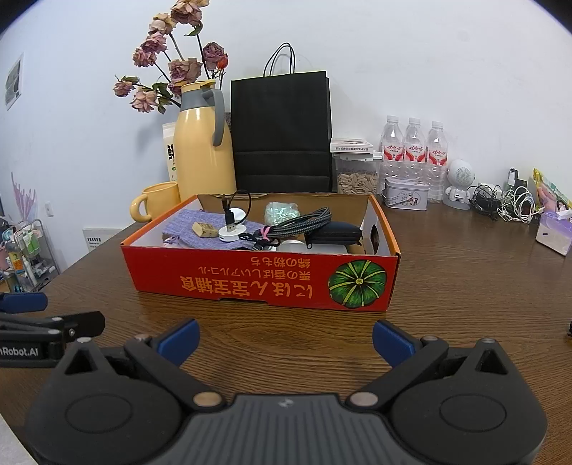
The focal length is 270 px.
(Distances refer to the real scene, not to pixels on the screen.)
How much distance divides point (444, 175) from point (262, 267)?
612 mm

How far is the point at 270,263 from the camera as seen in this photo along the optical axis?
26.4cm

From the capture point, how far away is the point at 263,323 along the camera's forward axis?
10.40 inches

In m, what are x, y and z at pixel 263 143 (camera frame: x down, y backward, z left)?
(-0.227, -0.657, 0.056)

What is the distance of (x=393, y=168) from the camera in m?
0.65

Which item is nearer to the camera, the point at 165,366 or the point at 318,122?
the point at 165,366

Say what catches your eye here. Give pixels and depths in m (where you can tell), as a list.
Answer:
- red cardboard box [262, 279]: 0.274 m
- braided cable [301, 223]
- white charger puck [232, 234]: 0.359 m
- black pouch [334, 232]: 0.318 m
- brown counter [465, 286]: 0.299 m
- purple cloth [179, 226]: 0.346 m

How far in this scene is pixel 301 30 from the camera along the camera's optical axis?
0.60 meters

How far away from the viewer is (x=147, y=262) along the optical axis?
29.4 cm

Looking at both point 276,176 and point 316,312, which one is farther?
point 276,176

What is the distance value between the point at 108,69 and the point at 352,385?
124.7cm

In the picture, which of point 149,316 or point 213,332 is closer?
point 213,332

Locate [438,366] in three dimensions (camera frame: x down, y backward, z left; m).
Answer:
(0.043, -0.069, -0.050)

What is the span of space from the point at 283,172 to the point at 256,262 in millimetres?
441

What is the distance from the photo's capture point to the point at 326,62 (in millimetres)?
627

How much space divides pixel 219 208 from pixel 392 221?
0.35 metres

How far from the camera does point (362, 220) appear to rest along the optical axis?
0.46 metres

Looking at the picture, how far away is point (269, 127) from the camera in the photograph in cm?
63.8
